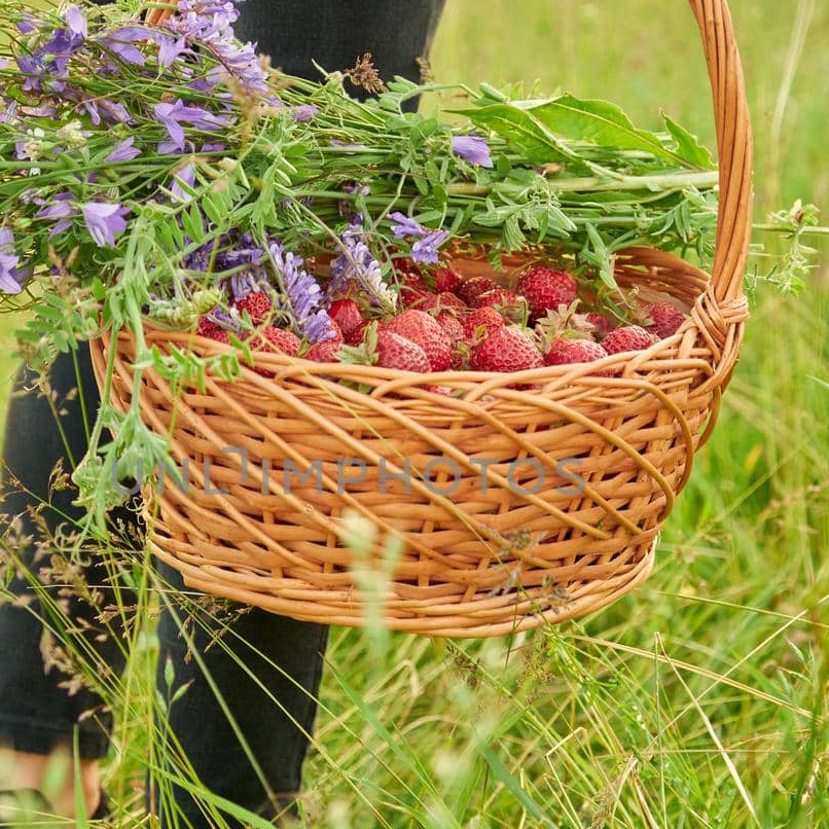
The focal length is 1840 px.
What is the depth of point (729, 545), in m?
1.449
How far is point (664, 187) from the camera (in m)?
1.051
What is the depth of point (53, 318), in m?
0.893
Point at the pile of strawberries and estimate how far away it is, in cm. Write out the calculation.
Position in the image: (464, 323)
Edge pixels: (201, 329), (681, 320)
Size in pixels = √((681 - 201)² + (329 - 320)²) = 480 px
Real size ≈ 25.8 cm
Depth = focal length × real size / size in pixels = 1840 × 25.8 / 480 = 98.9 cm
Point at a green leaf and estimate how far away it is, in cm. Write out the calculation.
Position in the image: (596, 123)
Edge pixels: (521, 103), (679, 156)
Size in pixels = √((679 - 521)² + (156 - 103)²) = 167 px
Real size ≈ 9.5 cm
Depth = focal length × real size / size in pixels = 1840 × 9.5 / 167 = 104.7 cm
